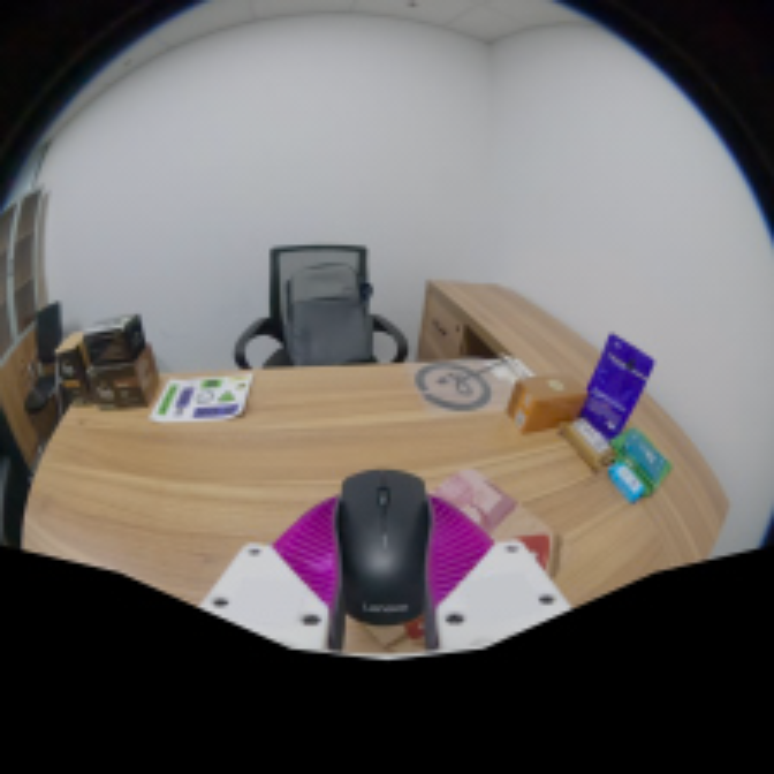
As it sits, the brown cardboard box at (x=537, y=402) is 8 centimetres tall.
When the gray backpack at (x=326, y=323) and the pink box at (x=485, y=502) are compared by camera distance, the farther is the gray backpack.
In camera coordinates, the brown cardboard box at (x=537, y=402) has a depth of 47 centimetres.
